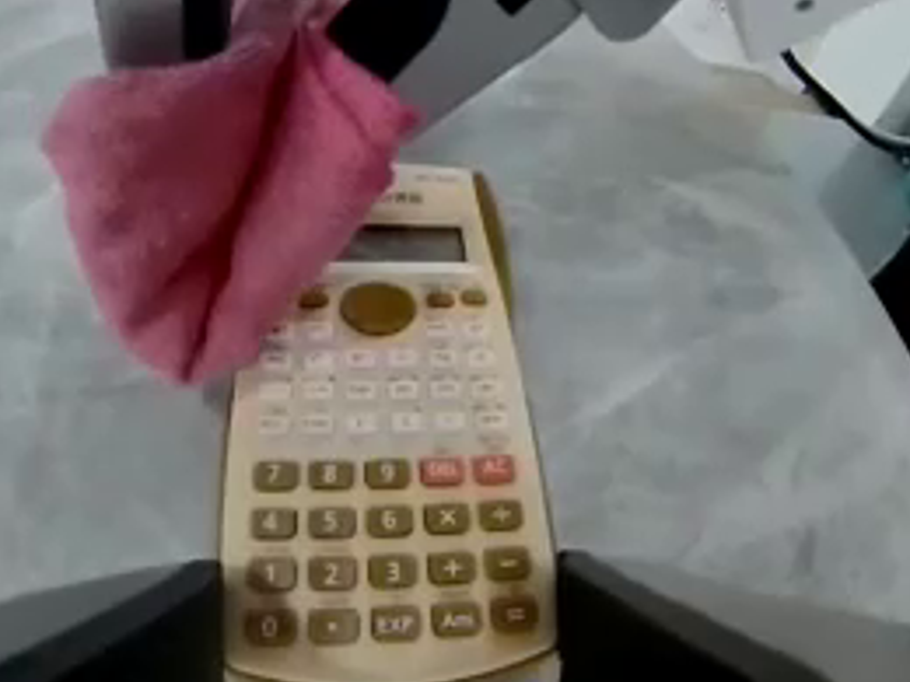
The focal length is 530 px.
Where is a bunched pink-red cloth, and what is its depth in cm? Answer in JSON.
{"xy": [215, 190], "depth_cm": 11.7}
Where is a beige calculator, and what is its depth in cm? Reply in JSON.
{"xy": [379, 435], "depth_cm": 12.4}
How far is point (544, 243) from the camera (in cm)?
18.9
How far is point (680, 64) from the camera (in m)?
0.293
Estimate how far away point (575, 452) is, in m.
0.143
